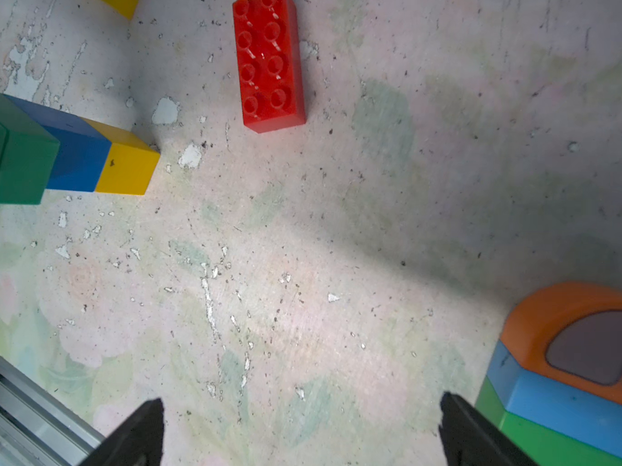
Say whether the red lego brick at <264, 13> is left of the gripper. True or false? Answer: True.
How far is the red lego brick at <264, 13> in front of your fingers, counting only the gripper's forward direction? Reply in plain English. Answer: The gripper's remaining advance to be level with the red lego brick at <264, 13> is 13.5 cm.
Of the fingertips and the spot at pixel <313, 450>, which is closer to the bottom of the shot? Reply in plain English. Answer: The spot at pixel <313, 450> is closer to the bottom edge than the fingertips.
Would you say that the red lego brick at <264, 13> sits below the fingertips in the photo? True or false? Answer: False.
